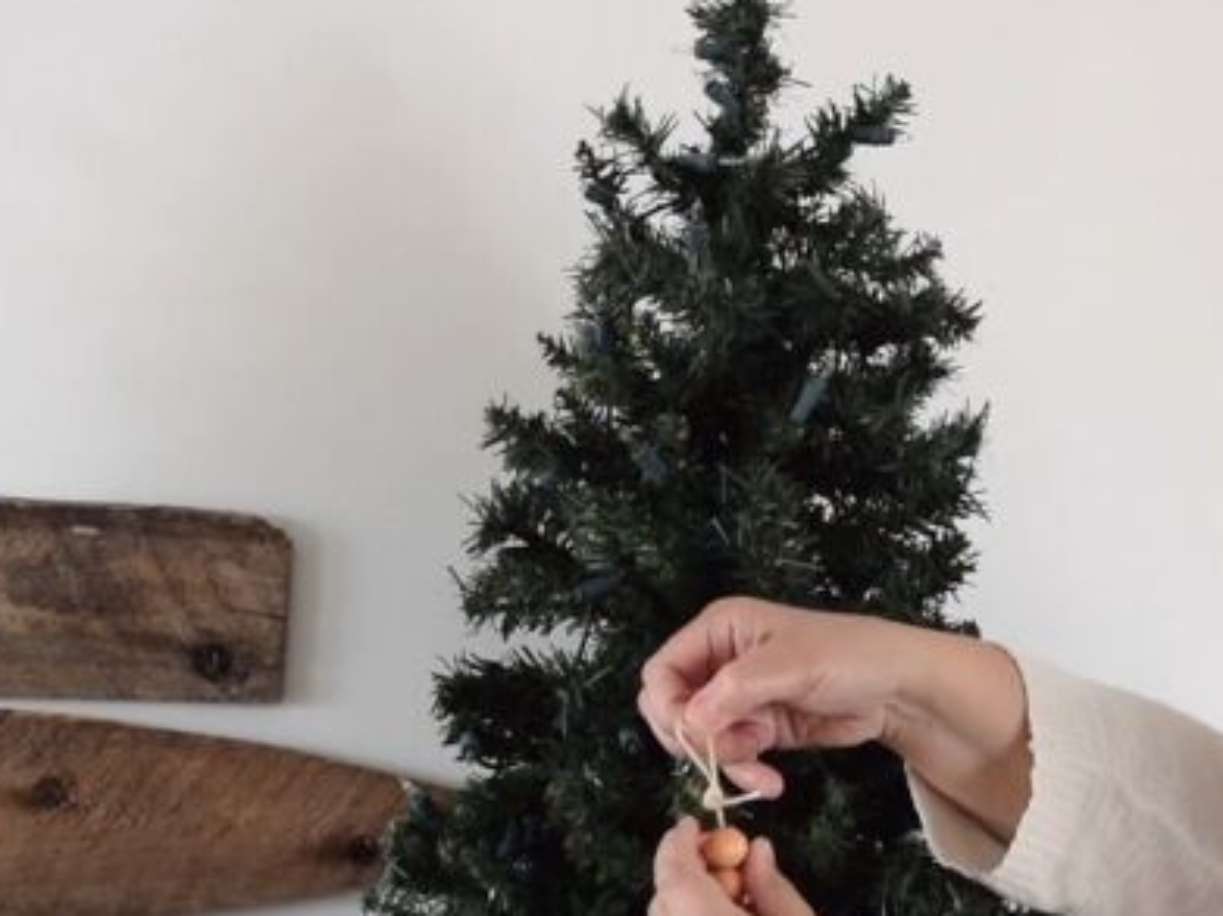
Planning a pinch grasp on the knit sleeve cuff at (1049, 795): how wide is it? (Unit: inches)
3.6
please estimate depth for the knit sleeve cuff at (1049, 795)
(Unit: inches)
35.9
